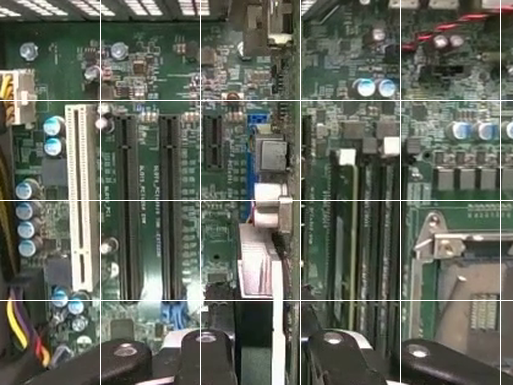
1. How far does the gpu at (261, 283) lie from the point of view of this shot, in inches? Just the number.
4.9
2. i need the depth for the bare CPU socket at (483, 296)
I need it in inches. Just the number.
9.9
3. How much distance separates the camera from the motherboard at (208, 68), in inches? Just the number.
8.7
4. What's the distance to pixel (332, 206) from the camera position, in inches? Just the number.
9.2
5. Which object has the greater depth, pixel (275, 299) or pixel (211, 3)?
pixel (211, 3)
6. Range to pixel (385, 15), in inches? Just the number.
8.7
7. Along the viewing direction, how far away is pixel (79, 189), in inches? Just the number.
8.5
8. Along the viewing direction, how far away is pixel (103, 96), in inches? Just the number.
8.5
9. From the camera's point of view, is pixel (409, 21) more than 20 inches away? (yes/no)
no
